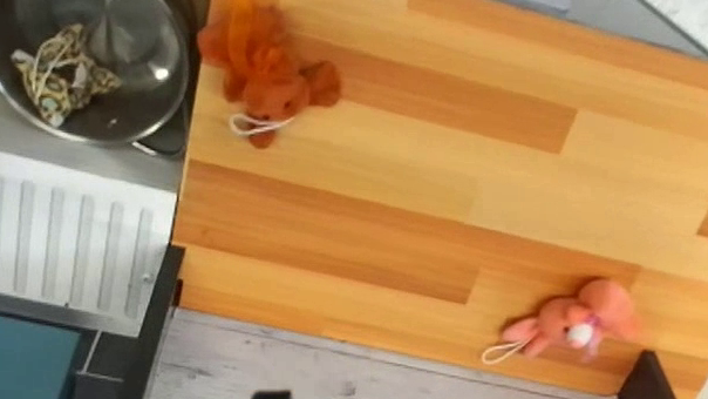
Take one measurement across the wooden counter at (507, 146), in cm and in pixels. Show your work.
Real size: about 23.3 cm
Edges: (448, 362), (544, 16)
Apparent size = sqrt((544 - 448)^2 + (362 - 16)^2) = 359 px
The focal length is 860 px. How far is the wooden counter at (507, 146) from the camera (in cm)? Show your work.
Distance from the camera = focal length * real size / apparent size = 860 * 23.3 / 359 = 55.8 cm
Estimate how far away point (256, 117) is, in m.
0.48
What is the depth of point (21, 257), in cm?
54.3
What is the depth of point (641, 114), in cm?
50.3
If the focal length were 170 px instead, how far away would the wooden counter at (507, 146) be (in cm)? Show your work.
Distance from the camera = focal length * real size / apparent size = 170 * 23.3 / 359 = 11.0 cm
